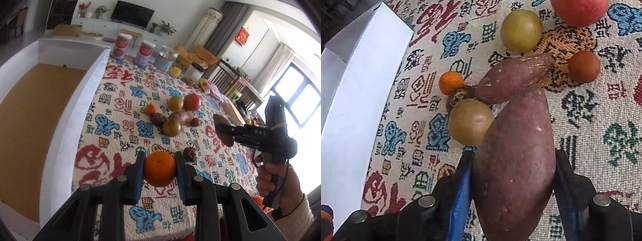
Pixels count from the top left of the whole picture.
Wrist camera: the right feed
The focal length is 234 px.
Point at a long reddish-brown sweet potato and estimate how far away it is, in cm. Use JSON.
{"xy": [514, 169], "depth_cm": 8.9}
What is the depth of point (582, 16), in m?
0.229
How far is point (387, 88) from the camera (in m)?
0.375
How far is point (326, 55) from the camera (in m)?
0.482
